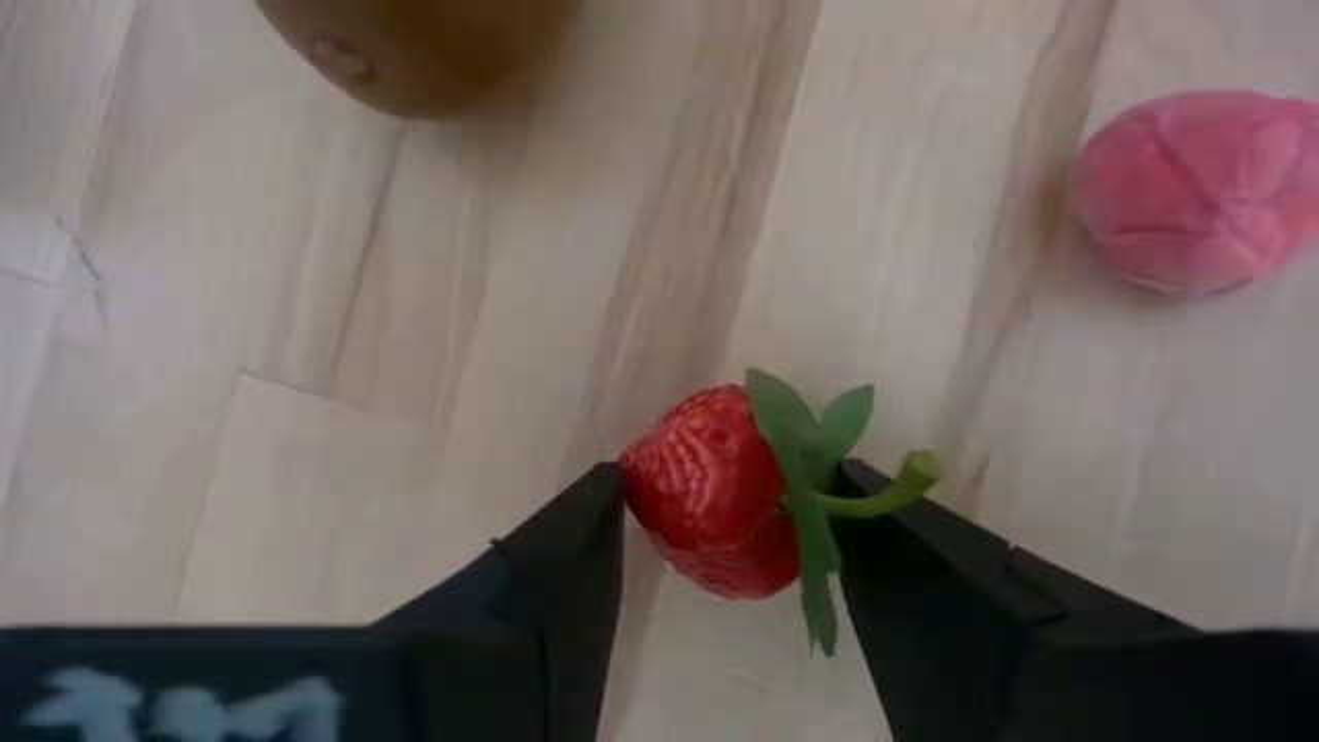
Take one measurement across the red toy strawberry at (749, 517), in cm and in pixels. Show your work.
Physical span ~ 3.2 cm
Edge pixels: (706, 589), (811, 414)
Span in pixels = sqrt((811 - 706)**2 + (589 - 414)**2) = 204 px
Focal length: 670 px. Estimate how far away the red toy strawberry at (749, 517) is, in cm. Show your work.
Distance from the camera = focal length * physical span / span in pixels = 670 * 3.2 / 204 = 10.5 cm
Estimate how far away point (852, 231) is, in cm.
11.5
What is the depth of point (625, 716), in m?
0.12
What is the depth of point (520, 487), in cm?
12.3
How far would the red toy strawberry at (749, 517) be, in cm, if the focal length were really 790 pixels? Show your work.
Distance from the camera = focal length * physical span / span in pixels = 790 * 3.2 / 204 = 12.4 cm
